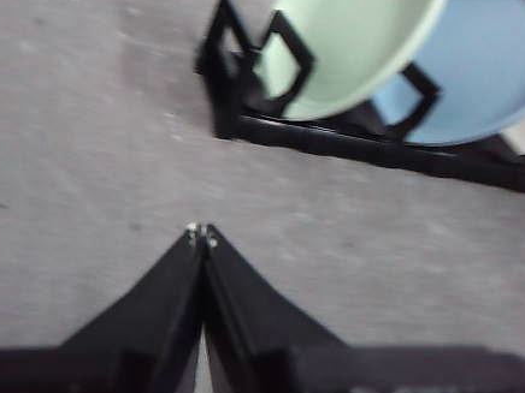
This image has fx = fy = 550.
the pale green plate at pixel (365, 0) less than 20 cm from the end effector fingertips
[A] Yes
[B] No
[B]
